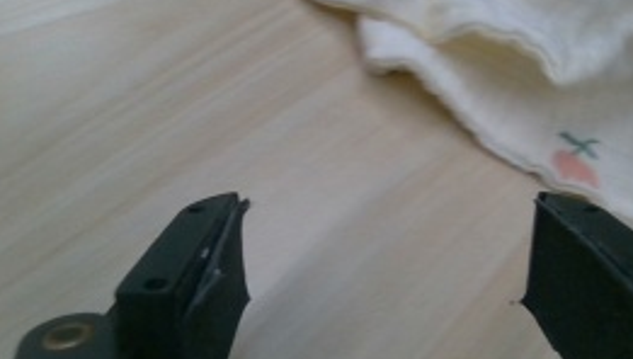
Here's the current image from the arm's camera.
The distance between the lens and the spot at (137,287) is 2.8 in.
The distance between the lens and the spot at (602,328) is 2.9 in.
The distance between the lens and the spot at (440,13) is 7.9 in.
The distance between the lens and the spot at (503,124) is 7.3 in.
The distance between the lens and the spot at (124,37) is 7.0 in.
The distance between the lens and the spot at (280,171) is 6.3 in.
